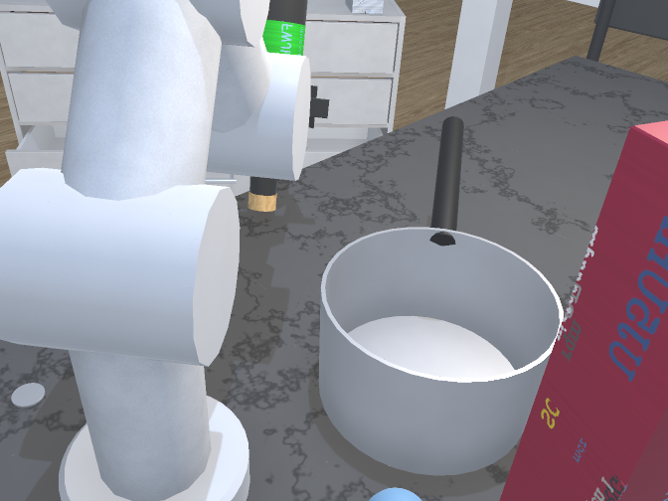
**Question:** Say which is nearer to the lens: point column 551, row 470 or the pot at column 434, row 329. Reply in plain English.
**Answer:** Point column 551, row 470 is closest.

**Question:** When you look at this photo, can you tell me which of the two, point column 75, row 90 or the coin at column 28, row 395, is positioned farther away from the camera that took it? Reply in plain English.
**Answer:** The coin at column 28, row 395, it's more distant.

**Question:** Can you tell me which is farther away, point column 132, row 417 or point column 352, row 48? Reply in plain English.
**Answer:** Point column 352, row 48 is further away.

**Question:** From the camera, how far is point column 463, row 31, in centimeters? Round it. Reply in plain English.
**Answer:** The camera is 178cm from point column 463, row 31.

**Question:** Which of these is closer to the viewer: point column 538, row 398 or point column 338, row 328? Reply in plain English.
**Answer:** Point column 538, row 398 is closer to the camera.

